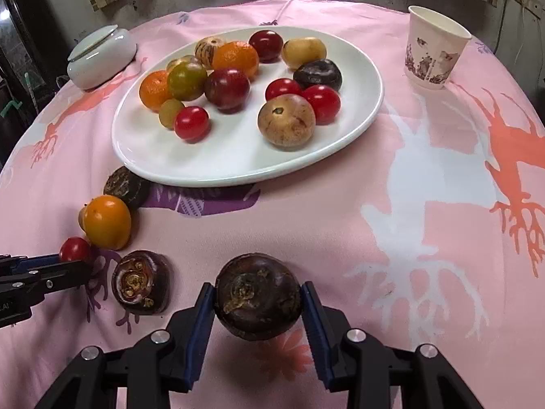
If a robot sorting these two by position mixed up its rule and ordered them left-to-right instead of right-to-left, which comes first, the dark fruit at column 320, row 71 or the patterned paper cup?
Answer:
the dark fruit
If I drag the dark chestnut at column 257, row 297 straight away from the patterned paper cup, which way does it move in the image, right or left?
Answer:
left
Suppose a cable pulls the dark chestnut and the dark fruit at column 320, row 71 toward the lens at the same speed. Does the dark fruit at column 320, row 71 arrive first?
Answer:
no
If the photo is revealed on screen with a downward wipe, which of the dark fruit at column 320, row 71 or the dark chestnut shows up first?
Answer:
the dark fruit
